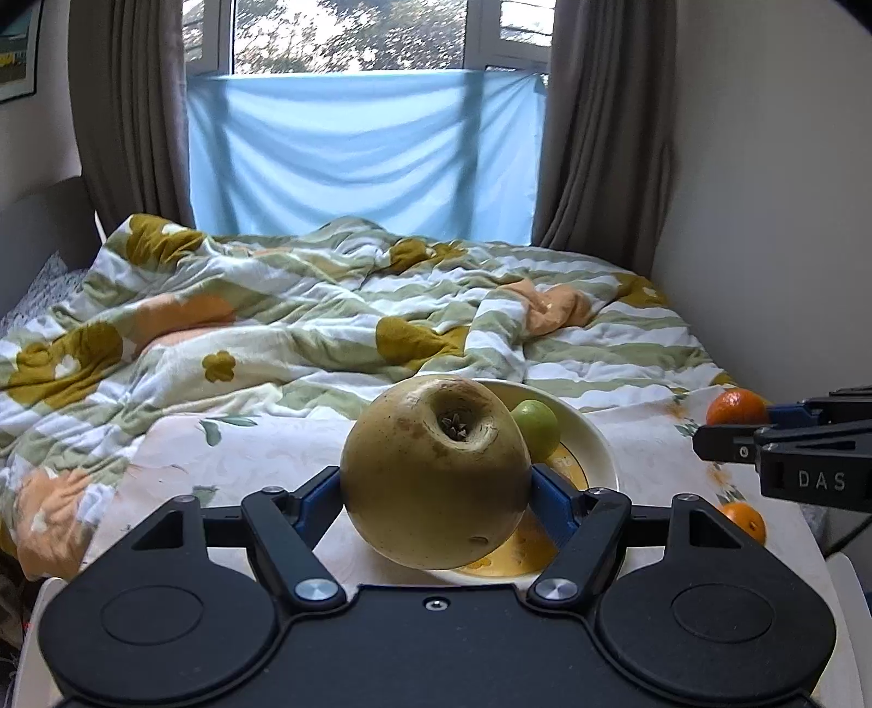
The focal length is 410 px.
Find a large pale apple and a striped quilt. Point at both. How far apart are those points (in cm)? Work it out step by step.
Large pale apple: pixel (434, 468), depth ≈ 10.9 cm
Striped quilt: pixel (180, 321), depth ≈ 71.7 cm
Gap across the image ≈ 55.3 cm
Depth gap = 71.7 − 10.9 = 60.8 cm
Distance = √(gap across the image² + depth gap²) = √(55.3² + 60.8²) = 82.2 cm
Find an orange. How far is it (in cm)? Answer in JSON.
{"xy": [743, 514], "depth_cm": 22.8}
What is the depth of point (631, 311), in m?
0.904
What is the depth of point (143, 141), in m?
0.888
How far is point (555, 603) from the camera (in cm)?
5.8
